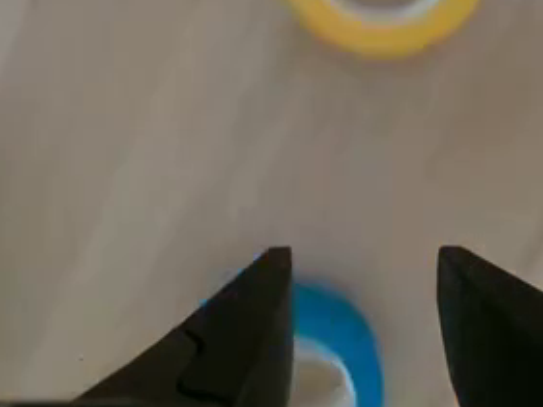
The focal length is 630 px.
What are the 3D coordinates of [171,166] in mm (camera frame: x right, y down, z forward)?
(-34, -13, 216)

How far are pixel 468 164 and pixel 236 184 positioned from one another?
3.12 inches

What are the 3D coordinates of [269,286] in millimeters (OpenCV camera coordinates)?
(0, 12, 89)

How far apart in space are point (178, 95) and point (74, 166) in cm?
4.5

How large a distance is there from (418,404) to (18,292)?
0.505 ft

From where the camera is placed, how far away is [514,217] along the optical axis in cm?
21.3

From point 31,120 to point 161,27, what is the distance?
0.06 metres

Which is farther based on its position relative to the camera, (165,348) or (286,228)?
(286,228)

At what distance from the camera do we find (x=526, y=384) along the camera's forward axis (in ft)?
0.24

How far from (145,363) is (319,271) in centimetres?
16.0

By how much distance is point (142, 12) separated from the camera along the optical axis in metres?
0.20

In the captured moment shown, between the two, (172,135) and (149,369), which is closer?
(149,369)

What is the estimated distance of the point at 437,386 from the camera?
23.6 cm

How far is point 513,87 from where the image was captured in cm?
19.9

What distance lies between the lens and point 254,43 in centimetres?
20.1

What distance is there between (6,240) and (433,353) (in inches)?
6.30

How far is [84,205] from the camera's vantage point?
0.22 metres

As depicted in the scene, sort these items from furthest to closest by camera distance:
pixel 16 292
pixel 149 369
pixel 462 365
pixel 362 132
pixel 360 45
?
1. pixel 16 292
2. pixel 362 132
3. pixel 360 45
4. pixel 462 365
5. pixel 149 369

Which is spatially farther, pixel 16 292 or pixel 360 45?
pixel 16 292

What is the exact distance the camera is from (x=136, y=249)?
8.94 inches

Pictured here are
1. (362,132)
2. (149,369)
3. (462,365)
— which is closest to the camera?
(149,369)

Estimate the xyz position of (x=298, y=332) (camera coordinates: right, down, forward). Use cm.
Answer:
(0.9, 4.1, 20.4)

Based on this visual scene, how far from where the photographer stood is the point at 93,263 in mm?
230
